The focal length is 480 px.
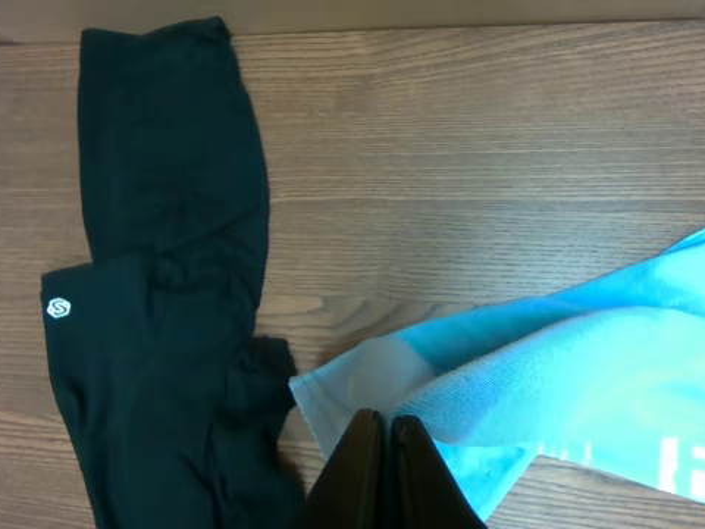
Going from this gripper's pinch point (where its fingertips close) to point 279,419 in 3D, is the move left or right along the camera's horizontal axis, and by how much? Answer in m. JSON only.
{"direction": "left", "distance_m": 0.066}

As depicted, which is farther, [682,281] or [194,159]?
[194,159]

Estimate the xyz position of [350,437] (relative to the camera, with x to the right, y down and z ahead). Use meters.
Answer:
(0.000, 0.029, 0.081)

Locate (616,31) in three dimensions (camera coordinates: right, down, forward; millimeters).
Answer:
(235, -208, 406)

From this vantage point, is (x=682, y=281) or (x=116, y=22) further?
(x=116, y=22)

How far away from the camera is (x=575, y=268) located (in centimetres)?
38.5

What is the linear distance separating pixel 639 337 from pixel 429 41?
1.034 ft

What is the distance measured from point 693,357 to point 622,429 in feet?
0.250

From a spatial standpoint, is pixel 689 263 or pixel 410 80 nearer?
pixel 689 263

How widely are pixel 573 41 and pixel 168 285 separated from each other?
1.382 ft

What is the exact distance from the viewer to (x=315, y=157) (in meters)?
0.446

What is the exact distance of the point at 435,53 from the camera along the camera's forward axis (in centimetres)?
43.8

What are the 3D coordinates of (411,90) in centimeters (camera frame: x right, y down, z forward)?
(5.5, -16.1, 43.7)

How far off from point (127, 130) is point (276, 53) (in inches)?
6.30

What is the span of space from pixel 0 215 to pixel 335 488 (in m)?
0.569

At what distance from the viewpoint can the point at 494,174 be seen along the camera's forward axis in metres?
0.410

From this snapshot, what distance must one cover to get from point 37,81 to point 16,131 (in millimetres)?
57

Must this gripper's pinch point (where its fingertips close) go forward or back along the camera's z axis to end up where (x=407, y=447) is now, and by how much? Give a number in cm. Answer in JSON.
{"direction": "back", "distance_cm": 1.9}

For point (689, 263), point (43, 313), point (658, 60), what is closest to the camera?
point (689, 263)

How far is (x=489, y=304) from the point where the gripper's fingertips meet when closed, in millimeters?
319

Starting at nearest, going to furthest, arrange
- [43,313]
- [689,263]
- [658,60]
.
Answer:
1. [689,263]
2. [658,60]
3. [43,313]

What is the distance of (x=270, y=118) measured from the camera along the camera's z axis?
1.514 ft

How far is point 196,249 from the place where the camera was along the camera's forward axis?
1.433ft

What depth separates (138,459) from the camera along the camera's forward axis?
0.405 metres

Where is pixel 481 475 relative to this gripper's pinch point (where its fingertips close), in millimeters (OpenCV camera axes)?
(95, 133, 273)

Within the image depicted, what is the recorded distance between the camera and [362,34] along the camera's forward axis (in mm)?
456

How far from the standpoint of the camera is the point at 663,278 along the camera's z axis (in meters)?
0.364
